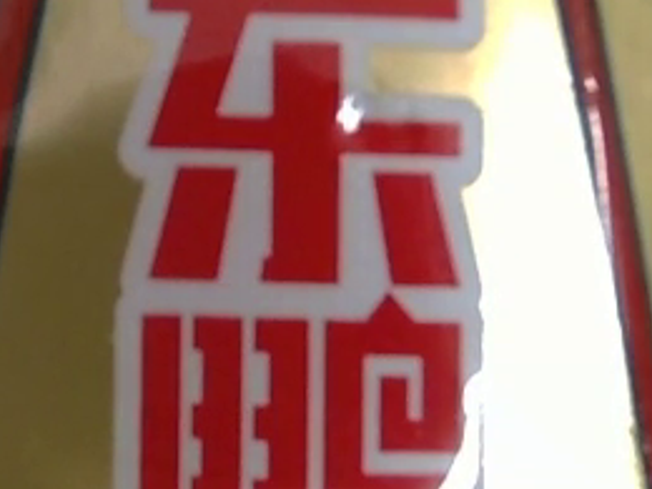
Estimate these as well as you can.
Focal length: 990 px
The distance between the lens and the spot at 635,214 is 0.057 m.
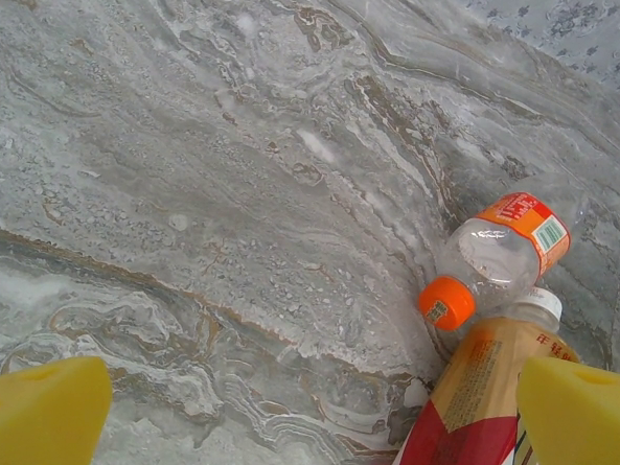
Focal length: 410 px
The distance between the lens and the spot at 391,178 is 0.312 m.
